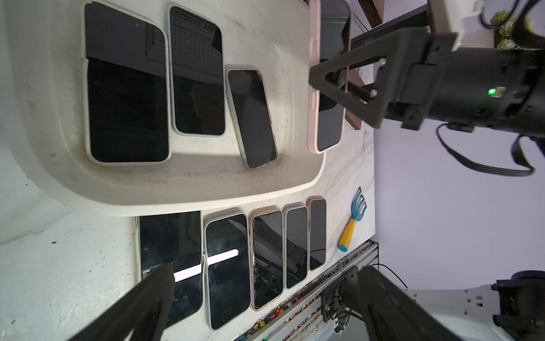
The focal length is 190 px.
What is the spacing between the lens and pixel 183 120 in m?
0.248

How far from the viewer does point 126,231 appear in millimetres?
212

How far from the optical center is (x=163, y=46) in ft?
0.755

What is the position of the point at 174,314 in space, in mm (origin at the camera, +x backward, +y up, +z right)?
(-235, -169, -116)

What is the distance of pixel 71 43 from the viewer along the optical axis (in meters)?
0.181

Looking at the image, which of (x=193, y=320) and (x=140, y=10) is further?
(x=193, y=320)

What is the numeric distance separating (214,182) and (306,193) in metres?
0.237

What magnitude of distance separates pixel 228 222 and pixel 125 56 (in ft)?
0.741

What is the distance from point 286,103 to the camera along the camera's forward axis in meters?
0.390

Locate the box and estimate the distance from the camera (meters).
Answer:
[206, 183], 0.265 meters

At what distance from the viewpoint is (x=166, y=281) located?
0.282ft

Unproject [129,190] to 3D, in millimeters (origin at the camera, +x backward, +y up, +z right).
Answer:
(-188, -21, -136)

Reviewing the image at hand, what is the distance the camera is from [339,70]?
18.6 cm

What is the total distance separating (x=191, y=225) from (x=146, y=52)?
7.90 inches

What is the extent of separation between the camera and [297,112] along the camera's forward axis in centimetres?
38.8

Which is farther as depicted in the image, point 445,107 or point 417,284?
point 417,284

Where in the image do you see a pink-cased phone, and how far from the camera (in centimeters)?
(327, 124), 22.4 centimeters

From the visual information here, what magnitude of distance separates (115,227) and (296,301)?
38.5cm

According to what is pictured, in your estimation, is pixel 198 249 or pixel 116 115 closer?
pixel 116 115
